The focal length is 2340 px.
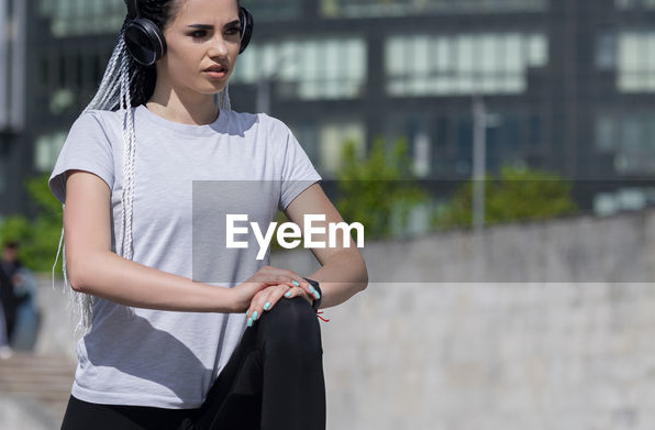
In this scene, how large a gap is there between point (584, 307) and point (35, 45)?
2111 inches

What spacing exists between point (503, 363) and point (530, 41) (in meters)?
44.8

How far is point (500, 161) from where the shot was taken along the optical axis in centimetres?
7319

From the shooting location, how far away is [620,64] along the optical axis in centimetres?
7234

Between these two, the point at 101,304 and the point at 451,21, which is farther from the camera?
the point at 451,21

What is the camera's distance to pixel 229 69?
19.8ft

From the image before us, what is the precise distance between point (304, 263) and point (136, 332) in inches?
1072

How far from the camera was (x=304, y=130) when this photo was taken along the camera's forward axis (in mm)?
75897

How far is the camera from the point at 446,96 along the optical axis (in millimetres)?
74381

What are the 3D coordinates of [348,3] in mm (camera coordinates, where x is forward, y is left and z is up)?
(75628, -694, 6819)

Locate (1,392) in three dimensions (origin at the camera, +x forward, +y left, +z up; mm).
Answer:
(36509, 5063, -2751)

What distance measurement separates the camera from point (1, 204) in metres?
79.5

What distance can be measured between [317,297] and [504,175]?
2545 inches

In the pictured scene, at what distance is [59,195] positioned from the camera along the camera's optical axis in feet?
20.2

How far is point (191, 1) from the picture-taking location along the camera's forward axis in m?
6.01

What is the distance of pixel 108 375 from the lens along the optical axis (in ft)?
18.8

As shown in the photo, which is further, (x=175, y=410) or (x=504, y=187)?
(x=504, y=187)

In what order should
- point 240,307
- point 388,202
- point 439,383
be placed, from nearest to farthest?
point 240,307 → point 439,383 → point 388,202

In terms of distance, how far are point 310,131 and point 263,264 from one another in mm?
70019

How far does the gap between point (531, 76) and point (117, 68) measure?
67406 mm

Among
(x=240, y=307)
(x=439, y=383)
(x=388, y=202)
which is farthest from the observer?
(x=388, y=202)

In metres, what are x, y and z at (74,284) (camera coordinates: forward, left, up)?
(5.69, 0.61, -0.17)

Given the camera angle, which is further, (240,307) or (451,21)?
(451,21)
